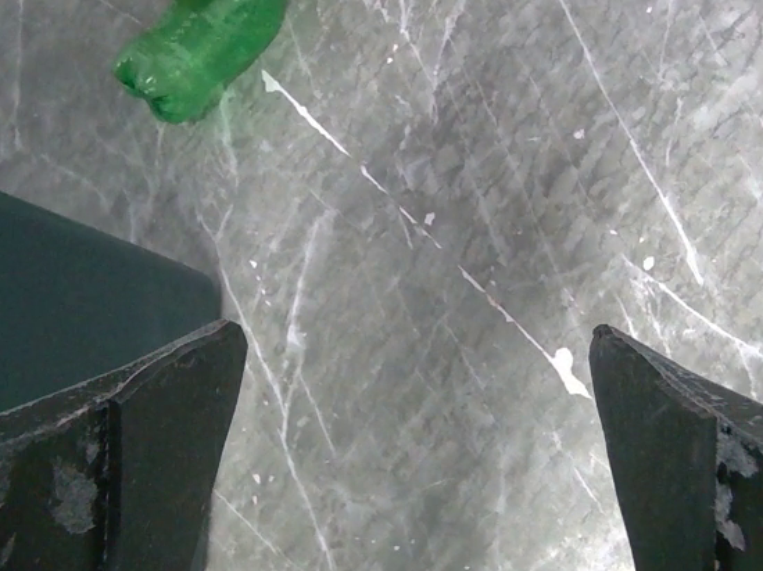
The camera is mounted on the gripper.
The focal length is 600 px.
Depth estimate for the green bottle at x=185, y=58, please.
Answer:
From the lens, the green bottle at x=185, y=58 is about 40.0 centimetres away.
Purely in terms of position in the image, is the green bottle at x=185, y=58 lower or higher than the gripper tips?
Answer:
The green bottle at x=185, y=58 is higher in the image.
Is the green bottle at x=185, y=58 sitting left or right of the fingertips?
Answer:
From the hand's current position, the green bottle at x=185, y=58 is to the left.
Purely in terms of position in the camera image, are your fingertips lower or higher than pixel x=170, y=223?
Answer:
In the camera image, the fingertips appear lower than pixel x=170, y=223.
